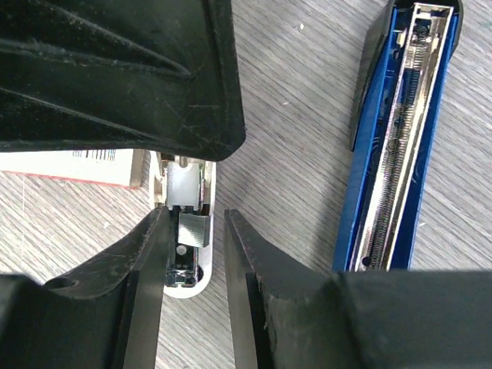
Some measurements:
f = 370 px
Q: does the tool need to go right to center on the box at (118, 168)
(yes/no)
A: no
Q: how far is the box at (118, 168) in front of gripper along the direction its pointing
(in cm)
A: 2.2
